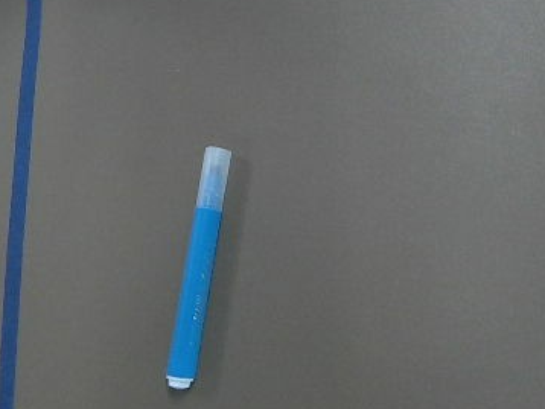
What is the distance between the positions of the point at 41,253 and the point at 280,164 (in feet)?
0.49

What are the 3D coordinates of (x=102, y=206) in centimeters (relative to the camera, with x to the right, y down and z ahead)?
(-10.0, 0.1, 41.5)

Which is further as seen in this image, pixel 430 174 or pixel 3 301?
pixel 3 301

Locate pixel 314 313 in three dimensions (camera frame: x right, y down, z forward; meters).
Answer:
(0.023, 0.060, 0.383)

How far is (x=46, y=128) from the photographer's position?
43.1 cm

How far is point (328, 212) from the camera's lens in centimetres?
39.2

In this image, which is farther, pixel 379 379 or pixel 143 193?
pixel 143 193

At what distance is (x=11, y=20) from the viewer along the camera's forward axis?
44.8 cm

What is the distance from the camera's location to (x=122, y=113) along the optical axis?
1.390 ft

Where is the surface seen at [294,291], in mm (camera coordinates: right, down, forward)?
(12, 48, 388)

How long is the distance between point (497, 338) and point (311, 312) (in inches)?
3.87

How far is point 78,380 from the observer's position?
0.40 metres

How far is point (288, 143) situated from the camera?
40.2 cm

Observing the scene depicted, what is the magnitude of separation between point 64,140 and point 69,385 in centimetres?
14.4

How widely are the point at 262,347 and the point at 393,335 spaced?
7.1cm

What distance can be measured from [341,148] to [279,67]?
6.2 centimetres

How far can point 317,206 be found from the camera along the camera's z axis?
15.48 inches

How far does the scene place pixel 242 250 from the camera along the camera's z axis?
15.60 inches

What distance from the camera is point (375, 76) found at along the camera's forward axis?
0.40m

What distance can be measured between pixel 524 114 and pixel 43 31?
11.60 inches
